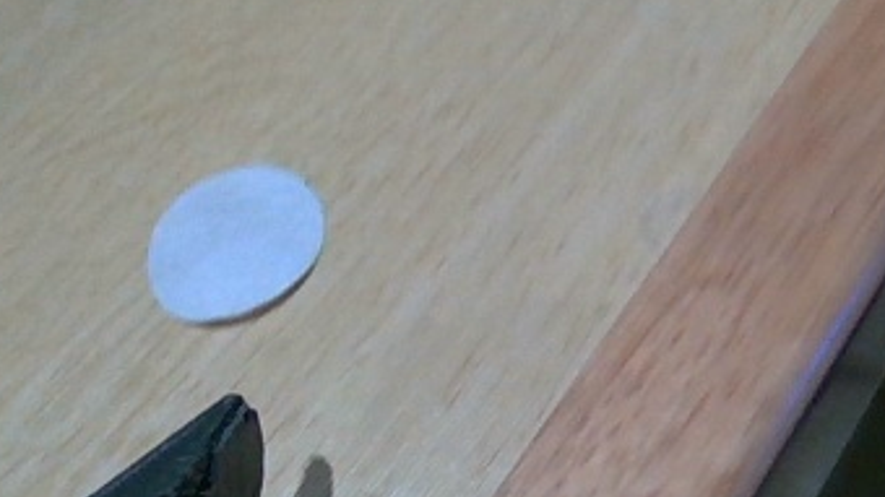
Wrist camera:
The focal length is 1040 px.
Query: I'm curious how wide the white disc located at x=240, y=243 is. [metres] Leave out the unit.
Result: 0.025
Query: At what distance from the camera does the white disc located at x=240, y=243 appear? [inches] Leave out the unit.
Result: 5.6
